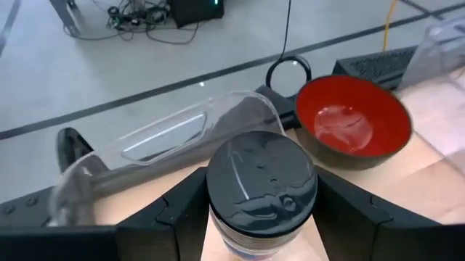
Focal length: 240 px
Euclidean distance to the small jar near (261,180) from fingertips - 26 millimeters
